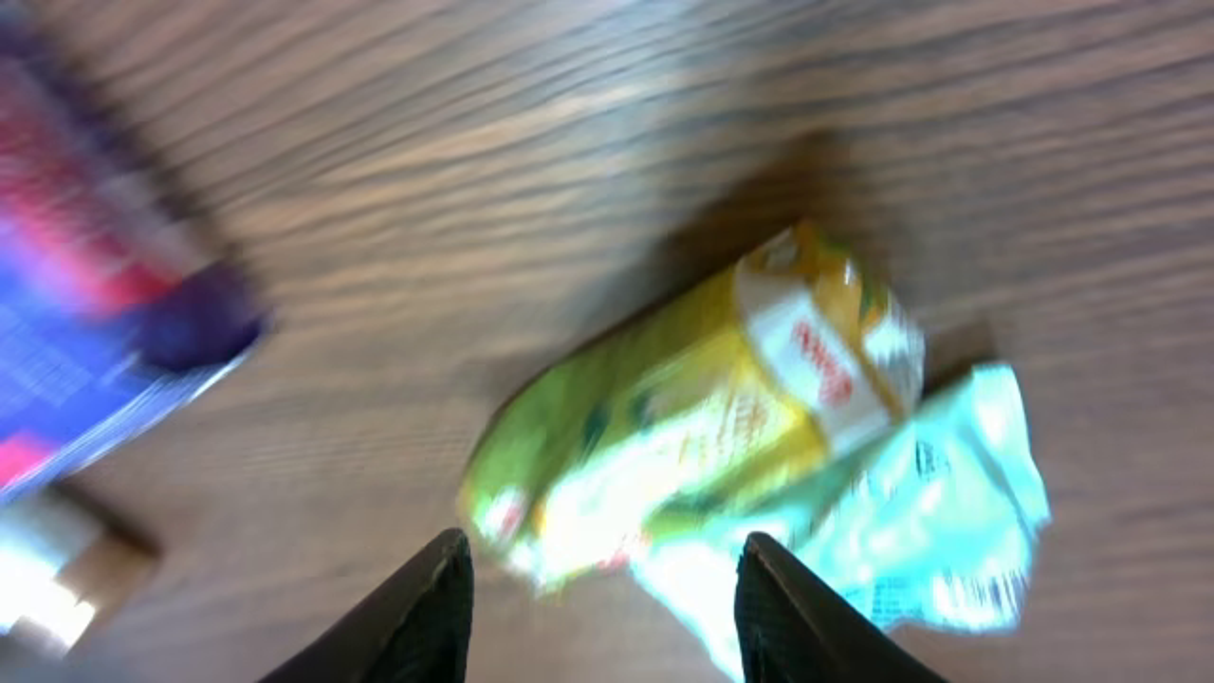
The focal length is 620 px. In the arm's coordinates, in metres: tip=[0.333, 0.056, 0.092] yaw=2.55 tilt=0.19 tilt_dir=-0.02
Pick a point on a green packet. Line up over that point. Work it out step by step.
Green packet: pixel (913, 522)
Spot straight below the gripper: (659, 274)
Gap right in the picture ≈ 0.078 m
Gap up in the picture ≈ -0.056 m
Picture right, in the arm's axes = (cos(yaw), sin(yaw)) = (cos(2.55), sin(2.55)) = (-0.830, 0.558)
Picture up, in the arm's axes = (-sin(yaw), cos(yaw)) = (-0.558, -0.830)
Move = gap right · picture right + gap up · picture up = 0.078 · (-0.830, 0.558) + (-0.056) · (-0.558, -0.830) = (-0.033, 0.090) m
Goal = tip + move = (0.333, 0.056) + (-0.033, 0.090) = (0.300, 0.146) m
Distance to move = √((-0.033)² + 0.090²) = 0.096 m
Lined up before the move (within 0.02 m)? 0.096 ≥ 0.02, so no
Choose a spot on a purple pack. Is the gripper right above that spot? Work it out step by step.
Purple pack: pixel (128, 310)
Spot straight below the gripper: (659, 274)
Gap right in the picture ≈ -0.148 m
Gap up in the picture ≈ -0.003 m
Picture right, in the arm's axes = (cos(yaw), sin(yaw)) = (cos(2.55), sin(2.55)) = (-0.830, 0.558)
Picture up, in the arm's axes = (-sin(yaw), cos(yaw)) = (-0.558, -0.830)
Move = gap right · picture right + gap up · picture up = -0.148 · (-0.830, 0.558) + (-0.003) · (-0.558, -0.830) = (0.125, -0.080) m
Goal = tip + move = (0.333, 0.056) + (0.125, -0.080) = (0.458, -0.024) m
Distance to move = √(0.125² + (-0.080)²) = 0.148 m
Lined up (within 0.02 m)? 0.148 ≥ 0.02, so no
